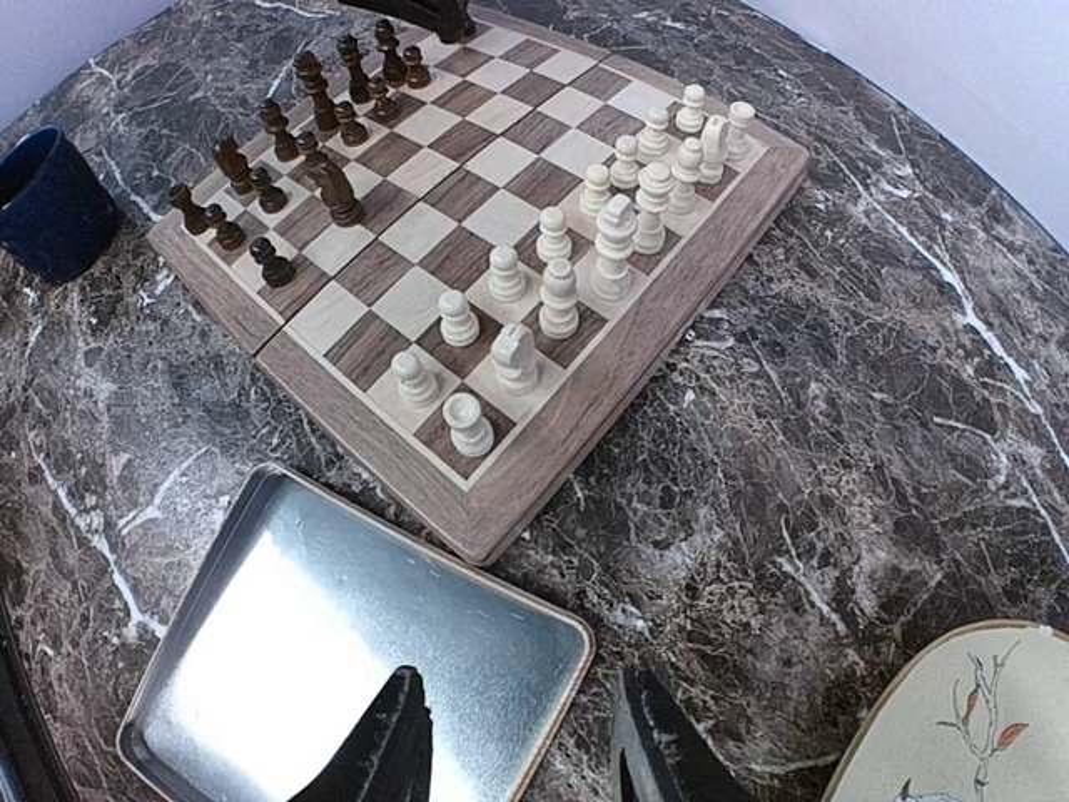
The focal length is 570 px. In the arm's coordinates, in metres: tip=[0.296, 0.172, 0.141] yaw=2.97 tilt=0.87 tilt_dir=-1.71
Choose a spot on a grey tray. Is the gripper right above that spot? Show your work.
Grey tray: pixel (309, 600)
Spot straight below the gripper: (537, 666)
Offset right in the picture: about -0.098 m
Offset up in the picture: about 0.024 m
Picture right, in the arm's axes = (cos(yaw), sin(yaw)) = (cos(2.97), sin(2.97)) = (-0.985, 0.171)
Picture up, in the arm's axes = (-sin(yaw), cos(yaw)) = (-0.171, -0.985)
Move = offset right * picture right + offset up * picture up = -0.098 * (-0.985, 0.171) + 0.024 * (-0.171, -0.985) = (0.092, -0.040) m
Goal = tip + move = (0.296, 0.172) + (0.092, -0.040) = (0.388, 0.132) m
Distance to move = sqrt(0.092^2 + (-0.040)^2) = 0.100 m
Lined up (within 0.02 m)? 0.100 >= 0.02, so no
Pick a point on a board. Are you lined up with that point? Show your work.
Board: pixel (525, 104)
Spot straight below the gripper: (537, 666)
Offset right in the picture: about -0.001 m
Offset up in the picture: about 0.293 m
Picture right, in the arm's axes = (cos(yaw), sin(yaw)) = (cos(2.97), sin(2.97)) = (-0.985, 0.171)
Picture up, in the arm's axes = (-sin(yaw), cos(yaw)) = (-0.171, -0.985)
Move = offset right * picture right + offset up * picture up = -0.001 * (-0.985, 0.171) + 0.293 * (-0.171, -0.985) = (-0.049, -0.289) m
Goal = tip + move = (0.296, 0.172) + (-0.049, -0.289) = (0.247, -0.117) m
Distance to move = sqrt((-0.049)^2 + (-0.289)^2) = 0.293 m
Lined up (within 0.02 m)? 0.293 >= 0.02, so no
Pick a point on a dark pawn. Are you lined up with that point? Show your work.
Dark pawn: pixel (179, 196)
Spot straight below the gripper: (537, 666)
Offset right in the picture: about -0.190 m
Offset up in the picture: about 0.220 m
Picture right, in the arm's axes = (cos(yaw), sin(yaw)) = (cos(2.97), sin(2.97)) = (-0.985, 0.171)
Picture up, in the arm's axes = (-sin(yaw), cos(yaw)) = (-0.171, -0.985)
Move = offset right * picture right + offset up * picture up = -0.190 * (-0.985, 0.171) + 0.220 * (-0.171, -0.985) = (0.150, -0.249) m
Goal = tip + move = (0.296, 0.172) + (0.150, -0.249) = (0.446, -0.077) m
Distance to move = sqrt(0.150^2 + (-0.249)^2) = 0.291 m
Lined up (within 0.02 m)? 0.291 >= 0.02, so no
